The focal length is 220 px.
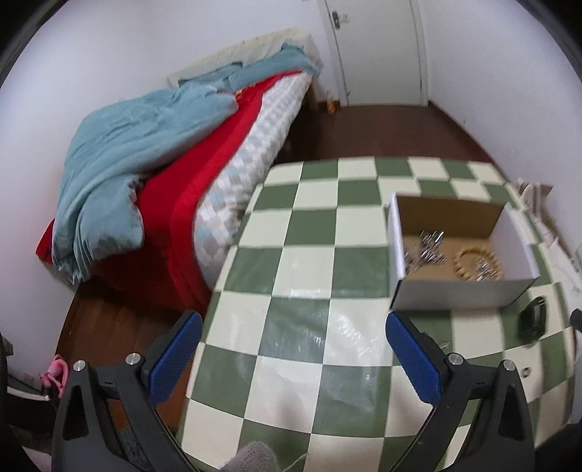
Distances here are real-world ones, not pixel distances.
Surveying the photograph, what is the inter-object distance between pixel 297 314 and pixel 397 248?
13.9 cm

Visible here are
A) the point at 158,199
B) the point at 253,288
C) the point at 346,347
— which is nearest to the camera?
the point at 346,347

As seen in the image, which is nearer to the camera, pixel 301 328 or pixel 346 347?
pixel 346 347

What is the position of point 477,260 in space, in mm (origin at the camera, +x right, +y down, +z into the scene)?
(259, 19, 234)

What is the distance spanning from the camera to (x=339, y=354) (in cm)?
21.9

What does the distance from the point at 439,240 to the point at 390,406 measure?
228 millimetres

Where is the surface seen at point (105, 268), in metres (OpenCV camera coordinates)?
(-0.635, 0.075, 0.553)

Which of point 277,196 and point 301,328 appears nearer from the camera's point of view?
point 301,328

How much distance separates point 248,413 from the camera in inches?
7.59

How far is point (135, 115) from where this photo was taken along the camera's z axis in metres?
0.681

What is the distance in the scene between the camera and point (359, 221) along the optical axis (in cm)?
33.0

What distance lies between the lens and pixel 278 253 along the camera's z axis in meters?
0.328

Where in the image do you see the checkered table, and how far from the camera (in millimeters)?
[309, 326], 247 millimeters

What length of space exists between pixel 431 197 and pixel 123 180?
617mm

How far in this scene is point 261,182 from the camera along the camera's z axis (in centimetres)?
46.4

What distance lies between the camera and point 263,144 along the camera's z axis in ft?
1.982

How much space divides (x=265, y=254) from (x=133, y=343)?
95.0cm

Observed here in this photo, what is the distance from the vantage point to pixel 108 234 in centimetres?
34.5
